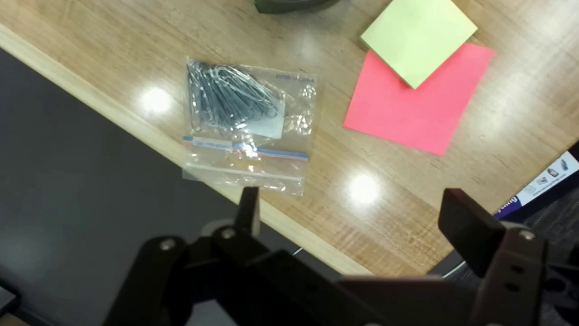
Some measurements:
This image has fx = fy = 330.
the spot at 421,262 compared to the pink note at 416,108, nearer: the pink note at 416,108
sensor-to-spot at 108,115 distance: 11 inches
nearer to lens (the spot at 31,198 / the spot at 96,124): the spot at 96,124
distance between the spot at 306,83 and the pink note at 416,108: 3 inches
farthest of the spot at 306,83 and the spot at 81,217: the spot at 81,217
